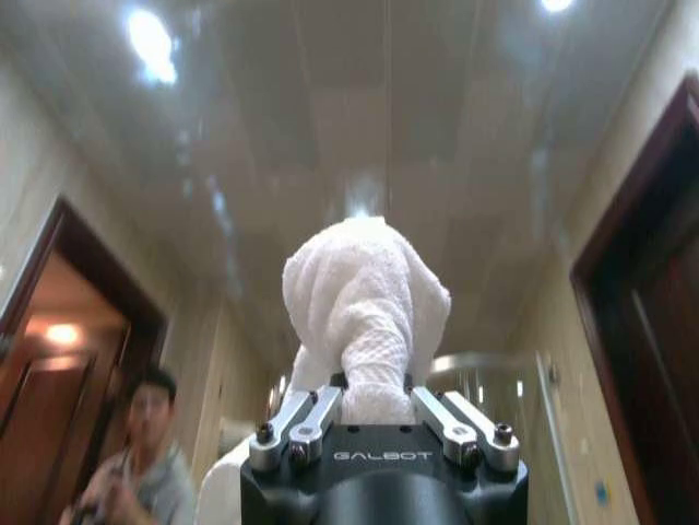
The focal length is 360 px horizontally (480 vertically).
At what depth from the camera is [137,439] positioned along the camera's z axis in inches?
53.89

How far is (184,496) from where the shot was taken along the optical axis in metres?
1.331

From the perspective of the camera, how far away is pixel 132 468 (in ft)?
4.390

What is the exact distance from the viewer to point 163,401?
4.638ft

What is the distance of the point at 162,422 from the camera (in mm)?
1403

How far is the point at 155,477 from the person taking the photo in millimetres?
1329
